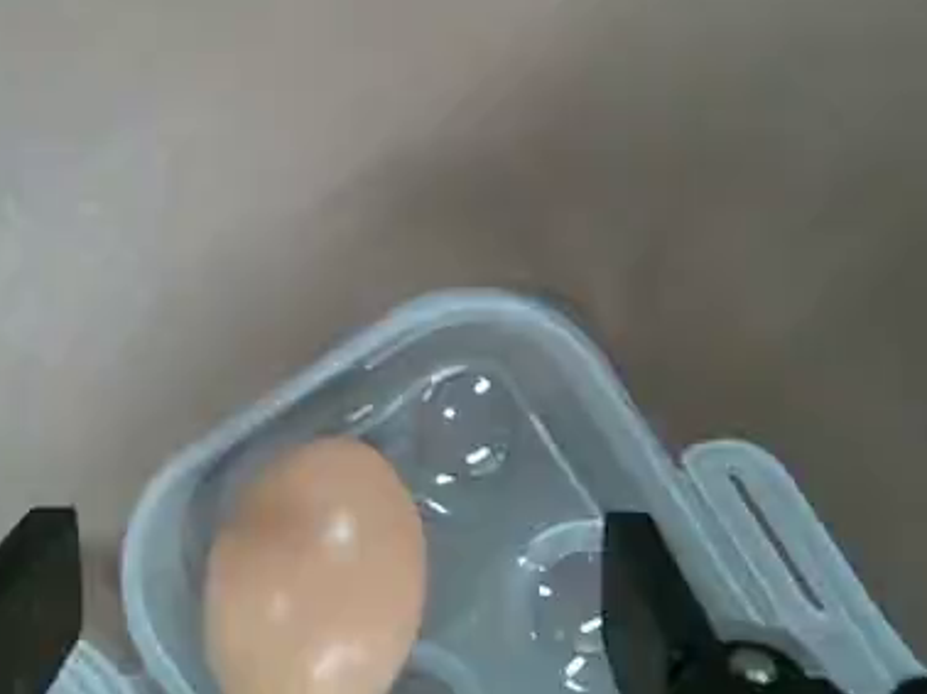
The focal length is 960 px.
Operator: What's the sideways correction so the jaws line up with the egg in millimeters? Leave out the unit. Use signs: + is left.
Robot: 8
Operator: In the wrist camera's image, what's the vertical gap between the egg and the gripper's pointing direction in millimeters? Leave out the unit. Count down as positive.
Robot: 20
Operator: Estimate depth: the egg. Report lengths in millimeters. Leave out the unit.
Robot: 176
